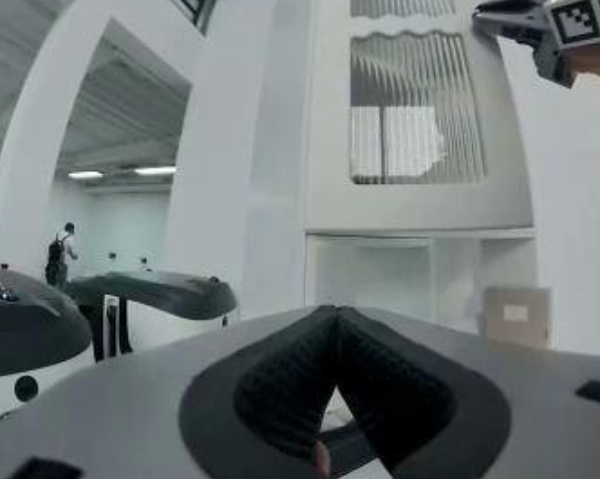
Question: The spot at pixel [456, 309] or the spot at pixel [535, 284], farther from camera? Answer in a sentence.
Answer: Comparing the spot at pixel [456, 309] with the spot at pixel [535, 284], the object at greater depth is the spot at pixel [456, 309].

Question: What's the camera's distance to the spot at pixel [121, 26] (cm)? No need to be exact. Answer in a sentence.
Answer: The z-distance from the camera to the spot at pixel [121, 26] is 113 centimetres.

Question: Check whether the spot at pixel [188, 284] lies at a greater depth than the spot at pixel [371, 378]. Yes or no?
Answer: yes

